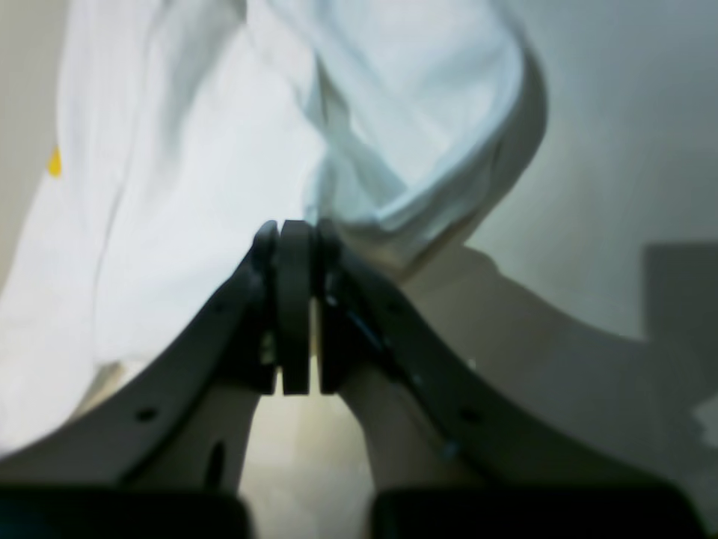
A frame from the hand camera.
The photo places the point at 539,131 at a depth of 140 mm.
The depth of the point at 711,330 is 130 mm.
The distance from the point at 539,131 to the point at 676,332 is 77 mm.
